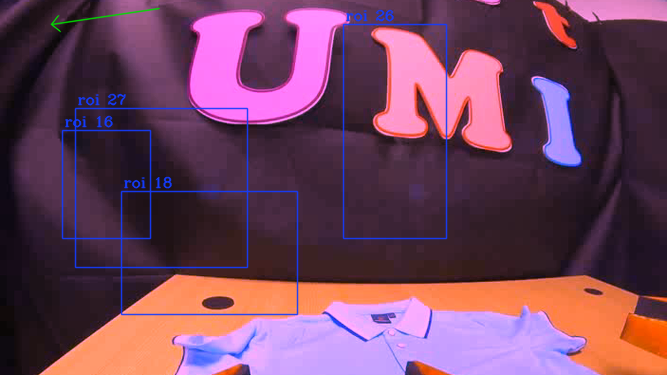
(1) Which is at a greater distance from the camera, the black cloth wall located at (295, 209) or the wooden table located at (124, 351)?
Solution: the black cloth wall
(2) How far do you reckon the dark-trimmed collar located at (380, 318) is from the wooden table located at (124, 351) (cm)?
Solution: 35.3 cm
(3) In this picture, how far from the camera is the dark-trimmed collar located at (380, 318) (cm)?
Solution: 40.1 cm
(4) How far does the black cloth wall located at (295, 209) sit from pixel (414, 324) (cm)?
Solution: 31.8 cm
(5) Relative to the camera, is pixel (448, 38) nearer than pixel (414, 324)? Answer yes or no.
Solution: no
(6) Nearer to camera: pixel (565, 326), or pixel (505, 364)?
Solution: pixel (505, 364)
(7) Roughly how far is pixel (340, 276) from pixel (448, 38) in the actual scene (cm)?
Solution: 65.0 cm
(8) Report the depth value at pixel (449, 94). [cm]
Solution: 58.6 cm
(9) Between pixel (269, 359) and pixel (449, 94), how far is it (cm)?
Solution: 62.2 cm
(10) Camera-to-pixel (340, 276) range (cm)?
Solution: 57.1 cm
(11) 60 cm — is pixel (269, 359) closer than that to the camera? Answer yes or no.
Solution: yes
